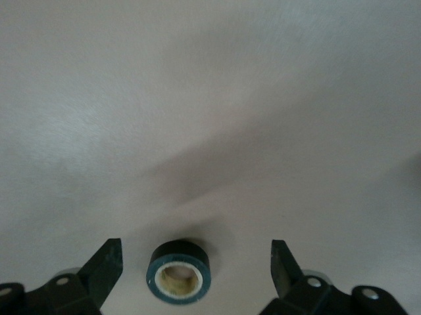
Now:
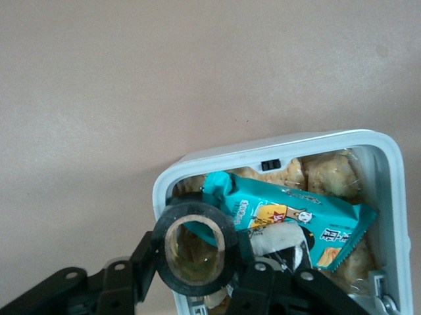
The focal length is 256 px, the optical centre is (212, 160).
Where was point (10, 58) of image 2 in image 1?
[247, 42]
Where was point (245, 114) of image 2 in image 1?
out of view
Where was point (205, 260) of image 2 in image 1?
moved
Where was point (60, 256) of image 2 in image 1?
[328, 273]
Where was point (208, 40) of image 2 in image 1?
out of view
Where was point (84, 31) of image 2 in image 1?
out of view
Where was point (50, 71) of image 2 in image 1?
[303, 47]
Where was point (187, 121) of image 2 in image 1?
out of view
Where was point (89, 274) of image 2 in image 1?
on the gripper
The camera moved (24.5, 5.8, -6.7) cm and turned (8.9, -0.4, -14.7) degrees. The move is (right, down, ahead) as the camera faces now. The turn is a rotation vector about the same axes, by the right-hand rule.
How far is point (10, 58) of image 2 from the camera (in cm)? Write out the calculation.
Same point in image 1: (247, 42)
Lens distortion: small
Corrected for the turn = (247, 42) rotated by (-8.9, 0.4, 14.7) degrees = (269, 99)
Parallax in x = 269 - 10 = 259 px
Pixels from centre = 269 - 212 = 57 px
Depth = (focal length · move right - pixels from centre · move ahead) / parallax = (256 · 24.5 - 57 · (-6.7)) / 259 = (6272 - (-381.9)) / 259 = 6653.9 / 259 = 25.7 cm
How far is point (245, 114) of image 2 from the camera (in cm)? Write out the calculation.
Same point in image 1: out of view, so can't triangulate
Depth by eye ≈ 26.2 cm
